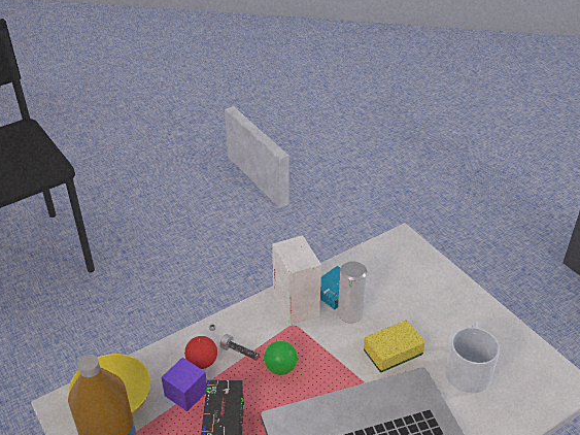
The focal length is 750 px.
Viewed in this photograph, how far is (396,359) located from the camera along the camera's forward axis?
1.468m

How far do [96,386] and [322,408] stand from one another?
46.1cm

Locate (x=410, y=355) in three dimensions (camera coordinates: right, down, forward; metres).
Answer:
(0.235, 0.269, 1.484)

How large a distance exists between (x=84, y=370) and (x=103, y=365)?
368 mm

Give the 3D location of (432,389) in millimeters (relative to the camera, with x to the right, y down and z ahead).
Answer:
(267, 323, 1430)

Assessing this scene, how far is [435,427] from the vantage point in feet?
4.486

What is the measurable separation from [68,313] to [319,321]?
134.9 cm

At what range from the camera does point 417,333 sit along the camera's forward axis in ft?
4.910

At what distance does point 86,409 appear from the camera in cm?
111.7

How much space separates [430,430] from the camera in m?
1.361

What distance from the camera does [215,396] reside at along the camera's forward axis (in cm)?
133.8

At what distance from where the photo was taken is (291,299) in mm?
1512

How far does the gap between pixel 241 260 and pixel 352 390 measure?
143.9cm

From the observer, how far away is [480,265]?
280.4 centimetres

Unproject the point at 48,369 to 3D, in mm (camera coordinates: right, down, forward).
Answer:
(-787, 496, 2442)

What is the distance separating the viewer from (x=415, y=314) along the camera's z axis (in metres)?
1.586
